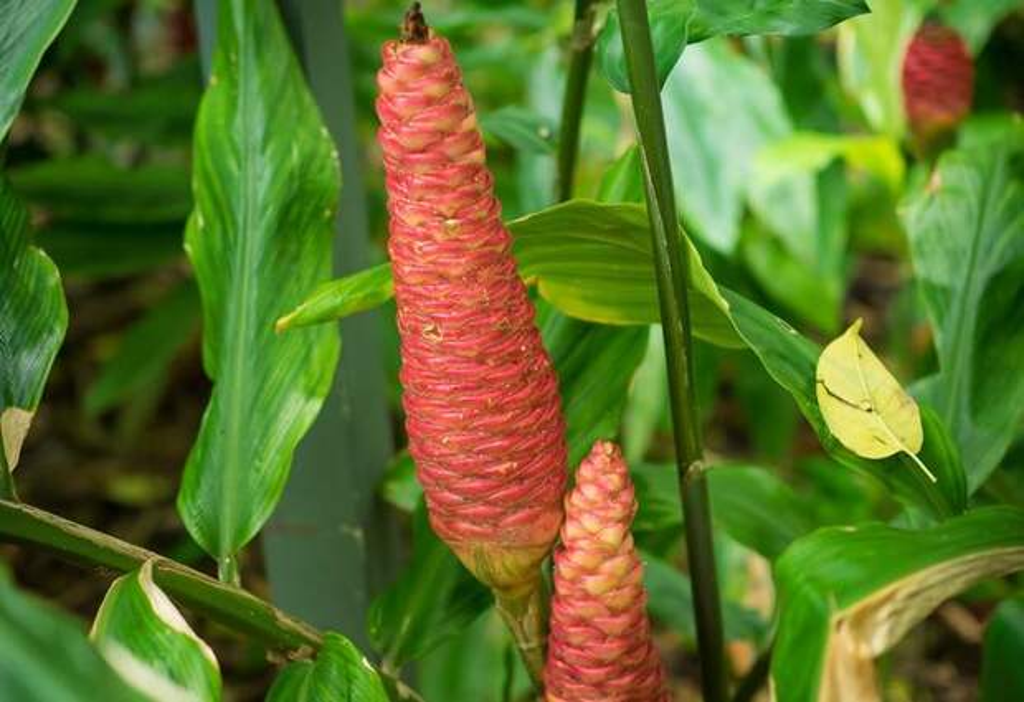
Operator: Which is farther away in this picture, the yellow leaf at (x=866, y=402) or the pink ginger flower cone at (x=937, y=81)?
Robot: Looking at the yellow leaf at (x=866, y=402) and the pink ginger flower cone at (x=937, y=81), the one further back is the pink ginger flower cone.
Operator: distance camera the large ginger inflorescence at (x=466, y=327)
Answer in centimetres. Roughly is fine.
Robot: The picture puts the large ginger inflorescence at (x=466, y=327) at a depth of 101 cm.
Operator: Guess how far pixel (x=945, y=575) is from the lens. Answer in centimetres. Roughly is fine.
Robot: The camera sees pixel (x=945, y=575) at a depth of 97 cm.
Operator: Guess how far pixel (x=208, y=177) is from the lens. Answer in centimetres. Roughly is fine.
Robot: The camera is separated from pixel (x=208, y=177) by 124 cm.
